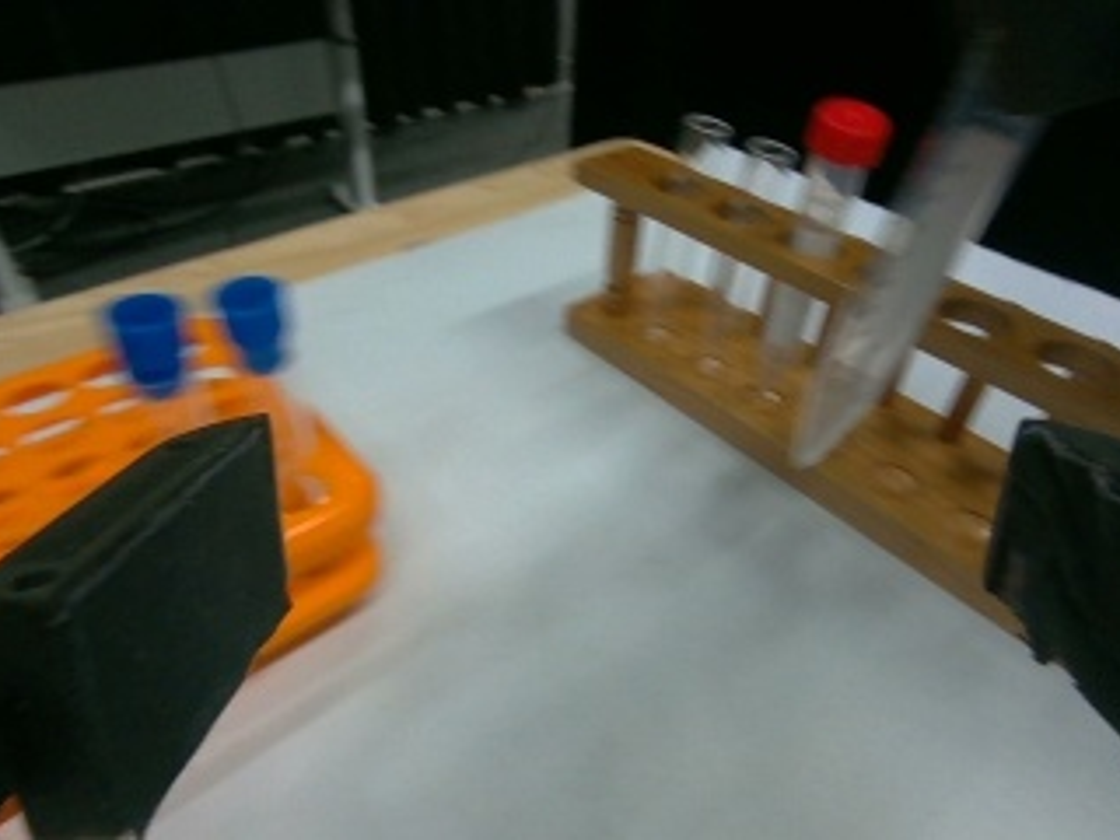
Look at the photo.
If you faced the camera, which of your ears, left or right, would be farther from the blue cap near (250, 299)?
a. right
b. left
b
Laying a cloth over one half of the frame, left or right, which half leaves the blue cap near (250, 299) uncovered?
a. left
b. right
b
